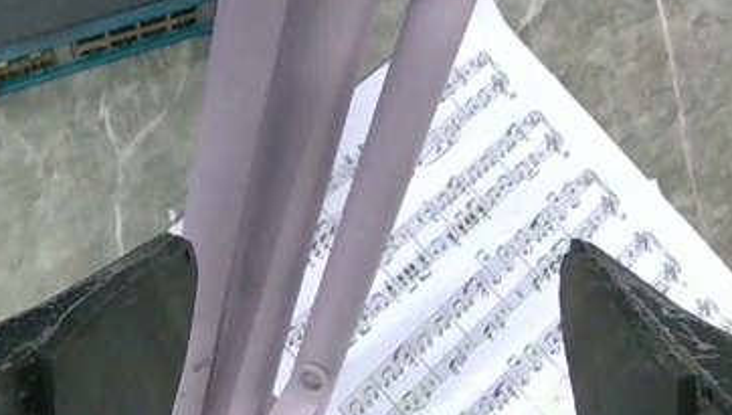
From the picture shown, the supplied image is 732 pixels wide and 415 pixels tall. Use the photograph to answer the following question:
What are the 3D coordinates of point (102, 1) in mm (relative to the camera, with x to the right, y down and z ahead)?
(-112, -88, 374)

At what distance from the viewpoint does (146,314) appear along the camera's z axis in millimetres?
125

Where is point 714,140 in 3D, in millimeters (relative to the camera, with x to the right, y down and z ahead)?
(190, -36, 463)

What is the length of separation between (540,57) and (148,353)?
1.199ft

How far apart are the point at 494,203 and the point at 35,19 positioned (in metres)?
0.225

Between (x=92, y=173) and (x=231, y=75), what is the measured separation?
8.78 inches

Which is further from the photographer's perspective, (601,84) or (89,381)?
(601,84)

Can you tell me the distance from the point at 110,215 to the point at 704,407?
349mm

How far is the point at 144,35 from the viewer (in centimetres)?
40.3

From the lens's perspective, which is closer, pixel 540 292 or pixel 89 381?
pixel 89 381

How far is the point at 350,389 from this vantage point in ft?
1.297

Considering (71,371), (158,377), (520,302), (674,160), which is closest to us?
(71,371)

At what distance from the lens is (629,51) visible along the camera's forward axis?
0.467 meters

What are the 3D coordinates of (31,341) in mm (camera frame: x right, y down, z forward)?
(-37, 14, 99)

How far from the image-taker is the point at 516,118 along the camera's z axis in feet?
1.453

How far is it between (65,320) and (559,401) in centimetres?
34.0

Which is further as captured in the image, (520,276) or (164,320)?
(520,276)

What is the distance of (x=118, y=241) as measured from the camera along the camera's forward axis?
1.294 ft

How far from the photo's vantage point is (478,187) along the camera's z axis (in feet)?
1.411

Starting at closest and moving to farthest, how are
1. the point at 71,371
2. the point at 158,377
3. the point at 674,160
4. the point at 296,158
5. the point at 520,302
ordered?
the point at 71,371 < the point at 158,377 < the point at 296,158 < the point at 520,302 < the point at 674,160

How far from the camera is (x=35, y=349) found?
9.6cm

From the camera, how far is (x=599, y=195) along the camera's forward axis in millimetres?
440

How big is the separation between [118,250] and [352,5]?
23.7 cm
